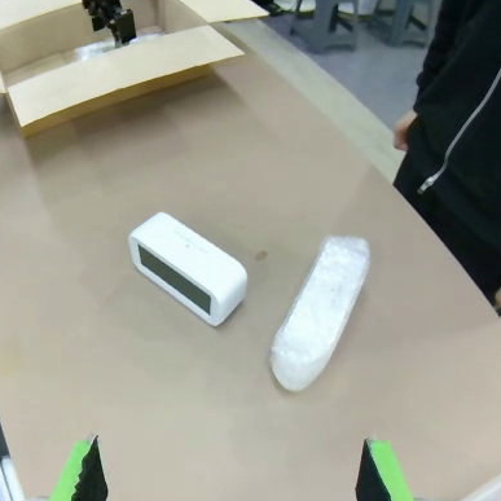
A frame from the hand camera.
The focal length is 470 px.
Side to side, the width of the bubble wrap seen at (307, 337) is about 5cm.
